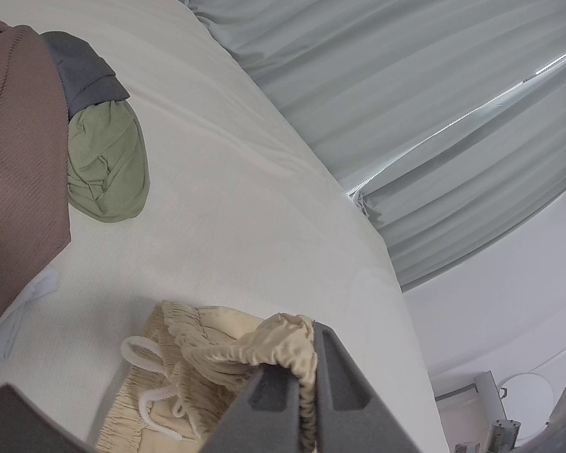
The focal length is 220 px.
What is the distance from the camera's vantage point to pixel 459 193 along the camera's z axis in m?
1.26

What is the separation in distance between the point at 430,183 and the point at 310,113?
88.5 centimetres

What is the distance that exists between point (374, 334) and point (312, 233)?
337 mm

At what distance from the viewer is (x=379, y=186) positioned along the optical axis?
1.29 meters

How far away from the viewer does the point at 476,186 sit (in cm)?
120.3

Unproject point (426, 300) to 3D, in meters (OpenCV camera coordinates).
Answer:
(1.362, 0.739, 1.793)

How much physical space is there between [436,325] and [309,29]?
7.938 feet

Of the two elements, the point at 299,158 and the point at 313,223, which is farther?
the point at 299,158

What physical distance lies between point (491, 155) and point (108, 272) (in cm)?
179.6

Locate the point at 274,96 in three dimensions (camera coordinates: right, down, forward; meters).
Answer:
(-0.054, -0.649, 0.990)

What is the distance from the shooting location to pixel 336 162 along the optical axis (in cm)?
121.9

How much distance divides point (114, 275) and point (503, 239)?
2.55 m

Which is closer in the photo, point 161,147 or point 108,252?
point 108,252

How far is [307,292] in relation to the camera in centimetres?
40.5

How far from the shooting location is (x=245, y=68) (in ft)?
2.92

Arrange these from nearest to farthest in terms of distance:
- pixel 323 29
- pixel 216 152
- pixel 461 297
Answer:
pixel 216 152 < pixel 323 29 < pixel 461 297

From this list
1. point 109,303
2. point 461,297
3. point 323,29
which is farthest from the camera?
point 461,297

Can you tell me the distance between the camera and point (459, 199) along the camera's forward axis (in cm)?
129.8

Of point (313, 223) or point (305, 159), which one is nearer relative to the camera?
point (313, 223)

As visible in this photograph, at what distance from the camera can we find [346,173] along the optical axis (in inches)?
49.33

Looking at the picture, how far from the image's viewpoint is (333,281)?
517 millimetres

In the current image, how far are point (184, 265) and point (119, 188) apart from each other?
0.11 metres

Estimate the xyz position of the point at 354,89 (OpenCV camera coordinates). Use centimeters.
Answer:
(34.6, -68.2, 92.5)
